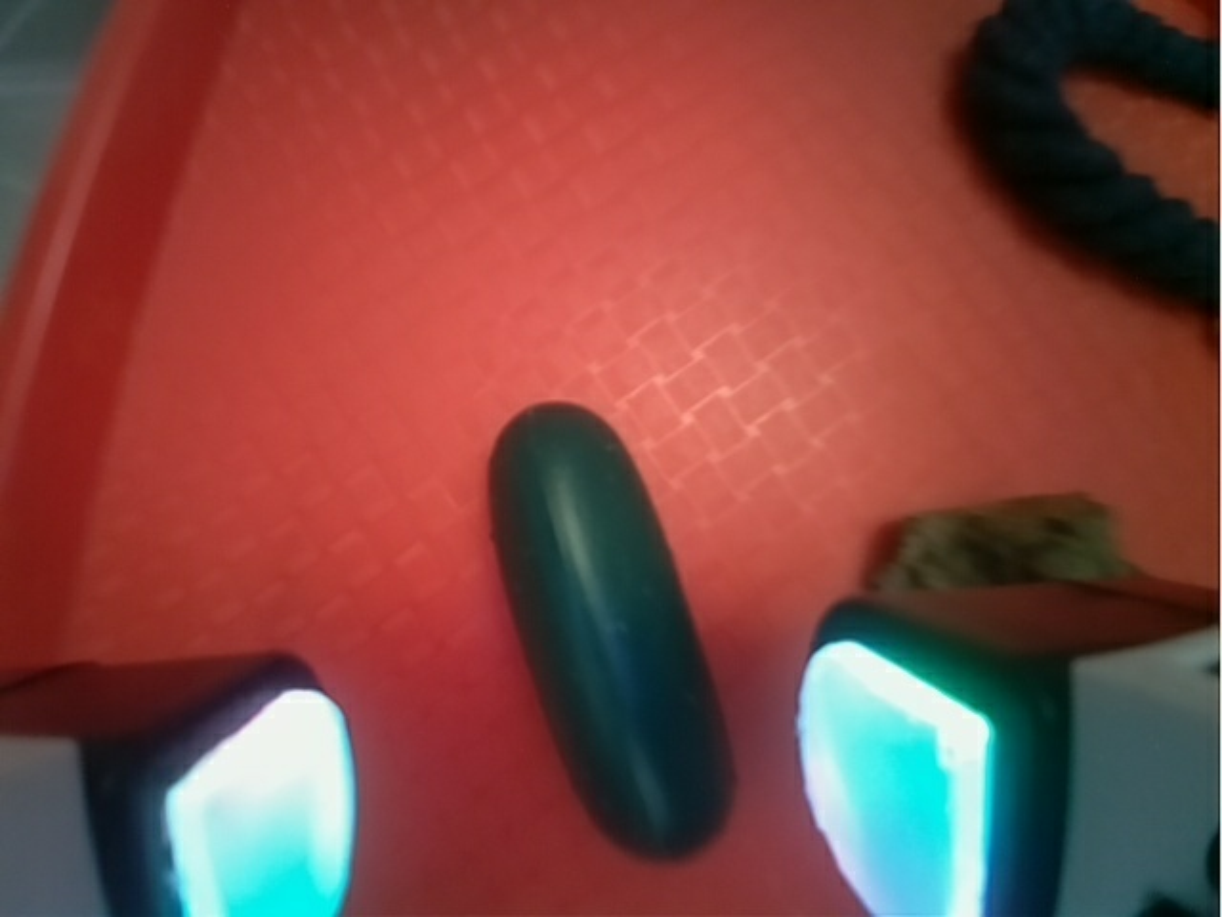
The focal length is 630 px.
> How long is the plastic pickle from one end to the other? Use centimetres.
6.9
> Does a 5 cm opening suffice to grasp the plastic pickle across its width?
yes
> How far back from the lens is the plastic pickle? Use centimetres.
8.5
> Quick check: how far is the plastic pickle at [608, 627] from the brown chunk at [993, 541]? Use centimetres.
5.8
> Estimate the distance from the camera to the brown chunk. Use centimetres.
9.0
